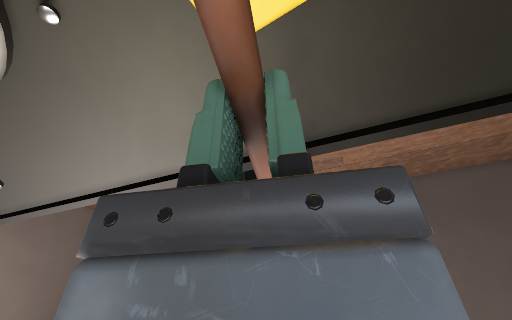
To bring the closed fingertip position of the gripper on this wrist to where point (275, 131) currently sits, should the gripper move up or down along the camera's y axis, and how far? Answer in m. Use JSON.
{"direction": "down", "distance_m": 0.020}

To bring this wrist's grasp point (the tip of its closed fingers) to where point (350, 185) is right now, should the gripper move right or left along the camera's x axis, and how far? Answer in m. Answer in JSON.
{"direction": "right", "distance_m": 0.028}

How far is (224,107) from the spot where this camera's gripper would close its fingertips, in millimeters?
28

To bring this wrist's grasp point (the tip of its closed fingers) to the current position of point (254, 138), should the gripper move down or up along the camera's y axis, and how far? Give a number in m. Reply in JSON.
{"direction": "down", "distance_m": 0.019}

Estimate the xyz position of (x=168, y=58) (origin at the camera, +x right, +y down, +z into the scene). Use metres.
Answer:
(-0.115, -0.134, 0.309)

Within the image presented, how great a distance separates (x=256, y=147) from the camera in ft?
0.440

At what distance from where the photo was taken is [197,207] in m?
0.068

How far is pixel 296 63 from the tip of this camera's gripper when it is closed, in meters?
0.223

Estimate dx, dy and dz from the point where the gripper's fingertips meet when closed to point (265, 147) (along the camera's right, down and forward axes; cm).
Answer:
(0.7, 2.4, 0.7)

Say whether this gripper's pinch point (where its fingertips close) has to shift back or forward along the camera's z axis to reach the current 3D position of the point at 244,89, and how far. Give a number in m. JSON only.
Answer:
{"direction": "back", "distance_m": 0.027}

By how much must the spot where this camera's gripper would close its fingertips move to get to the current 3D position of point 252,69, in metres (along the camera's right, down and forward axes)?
(0.001, -0.005, -0.034)

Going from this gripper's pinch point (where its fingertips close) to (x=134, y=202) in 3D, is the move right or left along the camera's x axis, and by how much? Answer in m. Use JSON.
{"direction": "left", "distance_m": 0.036}

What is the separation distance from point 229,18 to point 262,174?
0.100m

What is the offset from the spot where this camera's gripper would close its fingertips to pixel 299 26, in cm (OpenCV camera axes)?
(5.4, -12.8, 15.0)

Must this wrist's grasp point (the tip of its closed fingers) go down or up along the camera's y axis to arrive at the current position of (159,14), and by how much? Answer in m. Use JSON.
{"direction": "up", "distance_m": 0.133}

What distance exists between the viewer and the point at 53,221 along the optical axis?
7.119 ft

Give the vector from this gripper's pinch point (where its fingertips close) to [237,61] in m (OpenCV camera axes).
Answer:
(-0.005, -0.007, -0.038)

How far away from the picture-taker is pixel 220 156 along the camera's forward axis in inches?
3.49
